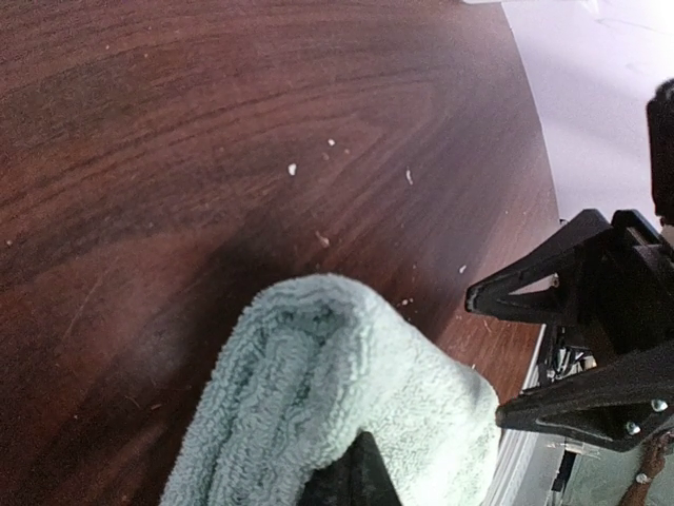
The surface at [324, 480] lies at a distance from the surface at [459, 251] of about 153 millimetres.
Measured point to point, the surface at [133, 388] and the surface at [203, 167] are 58 millimetres apart.
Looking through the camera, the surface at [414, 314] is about 156 millimetres away.
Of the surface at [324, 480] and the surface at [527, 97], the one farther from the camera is the surface at [527, 97].
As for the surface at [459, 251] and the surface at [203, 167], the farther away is the surface at [459, 251].
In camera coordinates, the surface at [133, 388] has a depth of 69 millimetres.
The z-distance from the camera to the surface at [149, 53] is 71 millimetres.
